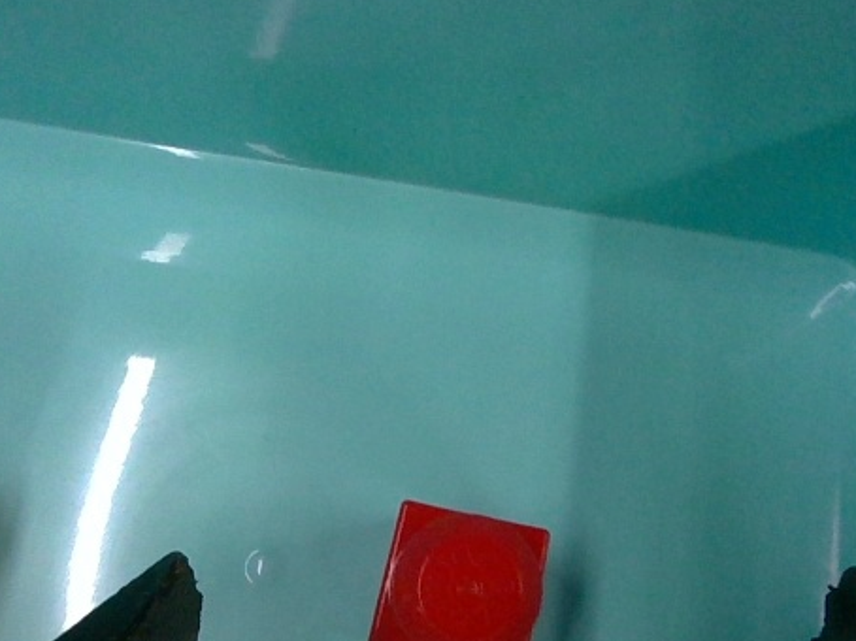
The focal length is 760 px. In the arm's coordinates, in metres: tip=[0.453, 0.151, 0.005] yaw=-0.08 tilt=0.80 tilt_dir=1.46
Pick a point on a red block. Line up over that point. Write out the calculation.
Red block: at (460, 592)
Spot straight below the gripper: (480, 614)
Offset right in the image ≈ -0.004 m
Offset up in the image ≈ 0.004 m
Image right, in the arm's axes = (cos(yaw), sin(yaw)) = (cos(-0.08), sin(-0.08)) = (0.997, -0.080)
Image up, in the arm's axes = (-sin(yaw), cos(yaw)) = (0.080, 0.997)
Move = offset right × image right + offset up × image up = -0.004 × (0.997, -0.080) + 0.004 × (0.080, 0.997) = (-0.004, 0.004) m
Goal = tip + move = (0.453, 0.151) + (-0.004, 0.004) = (0.449, 0.155) m
Length of the move = √((-0.004)² + 0.004²) = 0.006 m
Lined up before moving (within 0.02 m)? 0.006 < 0.02, so yes
